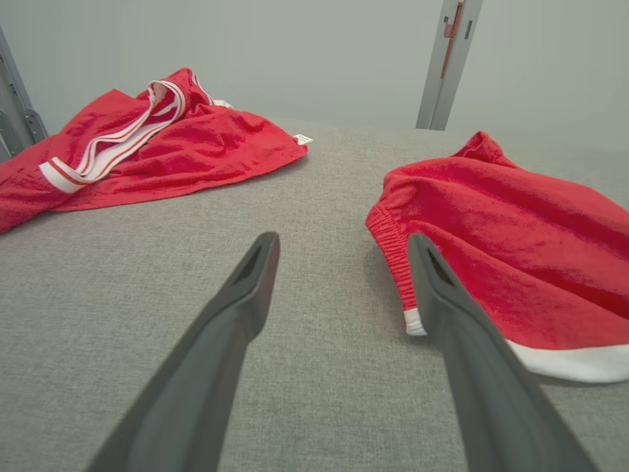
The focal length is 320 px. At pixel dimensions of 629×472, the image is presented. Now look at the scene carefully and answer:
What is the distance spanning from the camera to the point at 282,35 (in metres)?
0.68

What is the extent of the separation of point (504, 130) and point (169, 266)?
825 millimetres

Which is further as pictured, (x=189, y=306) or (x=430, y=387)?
(x=189, y=306)

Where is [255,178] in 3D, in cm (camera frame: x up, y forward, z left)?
(5.7, 31.7, 5.7)

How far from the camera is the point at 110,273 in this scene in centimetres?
22.8

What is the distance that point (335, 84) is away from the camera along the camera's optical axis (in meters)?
0.73

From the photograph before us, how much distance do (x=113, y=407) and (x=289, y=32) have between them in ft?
2.39

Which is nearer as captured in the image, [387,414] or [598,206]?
[387,414]

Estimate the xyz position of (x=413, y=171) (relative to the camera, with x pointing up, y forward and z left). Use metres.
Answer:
(0.045, 0.218, -0.070)

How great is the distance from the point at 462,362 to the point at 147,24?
2.898 feet

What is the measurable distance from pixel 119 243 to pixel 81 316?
0.06m

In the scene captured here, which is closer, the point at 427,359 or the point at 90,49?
the point at 427,359

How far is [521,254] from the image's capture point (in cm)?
19.5

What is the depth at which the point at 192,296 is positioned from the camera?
21.4 centimetres

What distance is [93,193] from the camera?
292 mm

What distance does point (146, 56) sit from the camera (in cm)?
72.8

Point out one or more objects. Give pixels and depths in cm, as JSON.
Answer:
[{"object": "red garment", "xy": [543, 262], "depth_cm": 19.3}, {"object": "striped garment", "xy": [131, 143], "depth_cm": 33.6}]

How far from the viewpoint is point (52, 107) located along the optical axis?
82.2 centimetres
